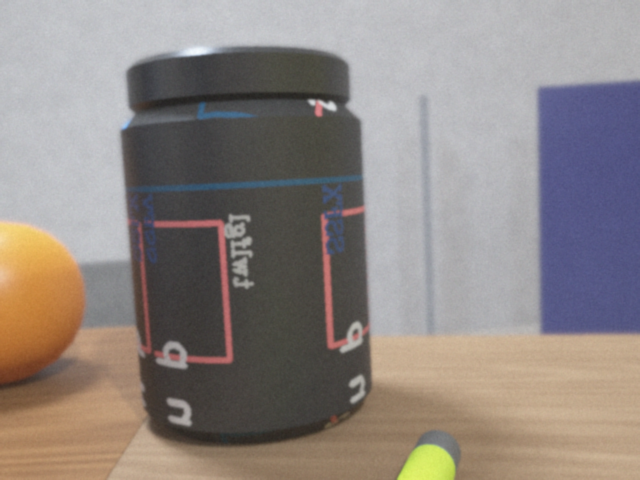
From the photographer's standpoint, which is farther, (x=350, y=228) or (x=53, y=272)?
(x=53, y=272)

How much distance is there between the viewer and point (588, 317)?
2.834 metres

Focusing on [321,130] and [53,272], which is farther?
[53,272]

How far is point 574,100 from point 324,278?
9.273 feet

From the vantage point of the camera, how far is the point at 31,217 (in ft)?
10.840

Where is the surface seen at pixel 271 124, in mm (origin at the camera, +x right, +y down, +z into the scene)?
(-13, -32, 181)

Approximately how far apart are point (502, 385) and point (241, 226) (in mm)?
118

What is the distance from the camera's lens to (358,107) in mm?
3671

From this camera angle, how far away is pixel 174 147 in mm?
183

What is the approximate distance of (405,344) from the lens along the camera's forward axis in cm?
29.6

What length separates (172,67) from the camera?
0.184 meters

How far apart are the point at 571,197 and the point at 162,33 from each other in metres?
2.168

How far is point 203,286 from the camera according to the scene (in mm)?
185

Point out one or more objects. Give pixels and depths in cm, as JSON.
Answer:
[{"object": "jar", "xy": [247, 241], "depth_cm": 18.3}]

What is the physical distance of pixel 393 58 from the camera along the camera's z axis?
3.694 meters

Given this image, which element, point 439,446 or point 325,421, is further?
point 325,421

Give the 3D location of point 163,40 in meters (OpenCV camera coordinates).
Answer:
(-0.810, -1.033, 3.380)

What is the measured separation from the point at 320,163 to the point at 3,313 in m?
0.136
